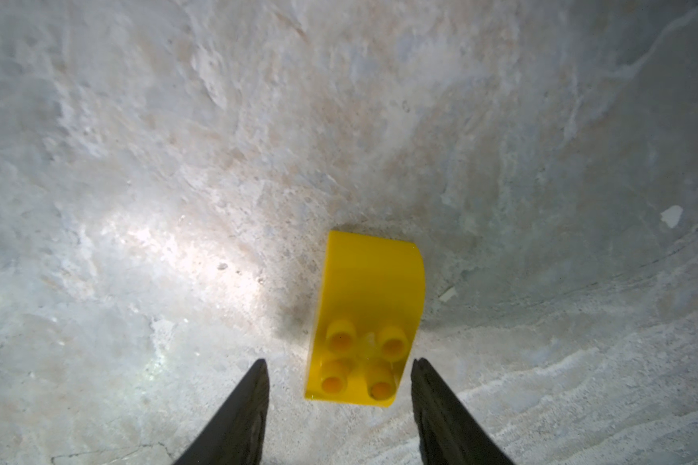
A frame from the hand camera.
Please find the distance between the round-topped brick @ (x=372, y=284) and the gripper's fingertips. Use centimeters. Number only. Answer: 4
